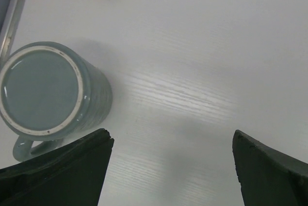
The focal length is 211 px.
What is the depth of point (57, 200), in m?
0.084
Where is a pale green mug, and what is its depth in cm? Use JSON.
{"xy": [42, 90], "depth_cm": 20.9}
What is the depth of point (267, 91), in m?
0.279
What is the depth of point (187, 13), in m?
0.288
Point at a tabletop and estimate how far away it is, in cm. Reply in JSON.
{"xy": [259, 63], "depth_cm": 28.1}
